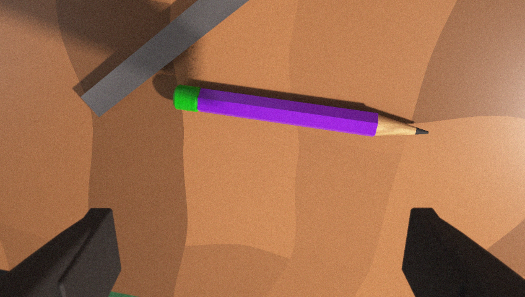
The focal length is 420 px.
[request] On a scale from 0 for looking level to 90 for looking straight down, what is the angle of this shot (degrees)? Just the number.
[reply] 63
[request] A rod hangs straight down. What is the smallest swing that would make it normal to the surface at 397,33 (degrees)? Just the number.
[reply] 0
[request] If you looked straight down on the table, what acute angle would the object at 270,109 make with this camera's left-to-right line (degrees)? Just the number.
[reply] 6
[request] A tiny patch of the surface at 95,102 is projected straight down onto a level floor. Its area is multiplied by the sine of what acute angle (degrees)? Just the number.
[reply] 90
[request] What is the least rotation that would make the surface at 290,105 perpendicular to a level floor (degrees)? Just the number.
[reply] 30
